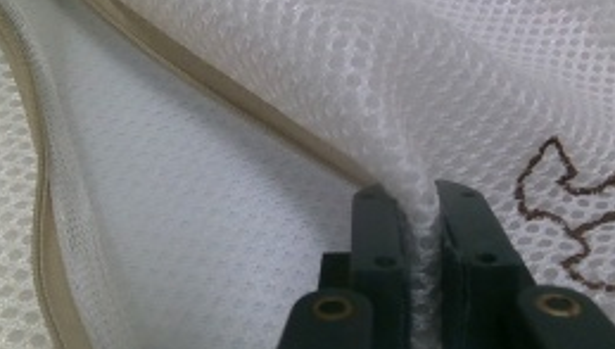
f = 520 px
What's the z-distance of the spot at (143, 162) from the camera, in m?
Approximately 0.115 m.

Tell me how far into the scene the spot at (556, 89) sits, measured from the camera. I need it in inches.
Maybe 4.3 in.

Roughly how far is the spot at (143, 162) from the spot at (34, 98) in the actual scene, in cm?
Roughly 2.4 cm in a straight line.

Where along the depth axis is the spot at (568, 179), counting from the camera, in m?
Looks like 0.095 m.

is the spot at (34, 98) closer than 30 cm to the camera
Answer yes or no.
yes

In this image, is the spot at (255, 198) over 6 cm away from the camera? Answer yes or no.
yes

